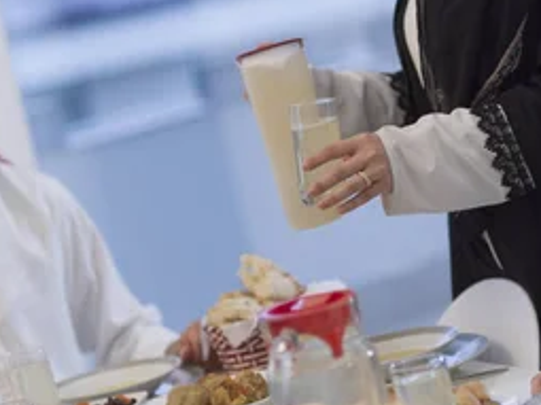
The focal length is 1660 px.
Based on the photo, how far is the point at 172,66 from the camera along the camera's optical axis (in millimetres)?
5881

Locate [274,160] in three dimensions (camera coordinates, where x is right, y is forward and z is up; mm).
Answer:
(8, 2972, 76)

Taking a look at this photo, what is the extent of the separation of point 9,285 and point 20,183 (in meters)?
0.30

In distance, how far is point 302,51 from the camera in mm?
2935

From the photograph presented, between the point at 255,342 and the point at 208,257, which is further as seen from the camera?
the point at 208,257

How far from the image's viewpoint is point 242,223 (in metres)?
5.93

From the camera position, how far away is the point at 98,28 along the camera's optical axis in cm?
581

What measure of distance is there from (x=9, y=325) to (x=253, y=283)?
3.57 ft

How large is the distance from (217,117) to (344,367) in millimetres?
4049

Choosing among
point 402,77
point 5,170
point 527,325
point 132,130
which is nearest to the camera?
point 527,325

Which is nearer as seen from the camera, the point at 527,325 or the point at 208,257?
the point at 527,325

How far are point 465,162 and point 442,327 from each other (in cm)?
30

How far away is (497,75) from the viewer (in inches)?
118

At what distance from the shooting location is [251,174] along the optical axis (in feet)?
19.4

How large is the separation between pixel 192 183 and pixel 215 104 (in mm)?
290

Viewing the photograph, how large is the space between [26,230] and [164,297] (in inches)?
66.7

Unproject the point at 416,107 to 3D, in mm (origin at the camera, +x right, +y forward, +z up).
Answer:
(295, 3339, 192)

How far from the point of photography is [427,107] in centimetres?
330

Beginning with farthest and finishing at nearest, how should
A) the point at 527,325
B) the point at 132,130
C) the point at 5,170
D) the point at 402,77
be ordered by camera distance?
1. the point at 132,130
2. the point at 5,170
3. the point at 402,77
4. the point at 527,325

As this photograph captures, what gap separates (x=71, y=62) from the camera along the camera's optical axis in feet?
19.0

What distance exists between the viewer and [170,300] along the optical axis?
587cm

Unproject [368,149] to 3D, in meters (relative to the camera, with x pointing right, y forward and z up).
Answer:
(0.17, 2.84, 0.09)

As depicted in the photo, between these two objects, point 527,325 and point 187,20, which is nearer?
point 527,325
